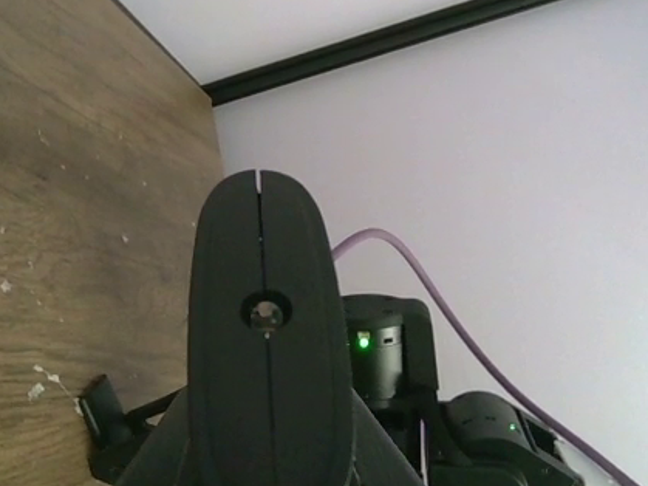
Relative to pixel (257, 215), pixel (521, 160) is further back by 30.3in.
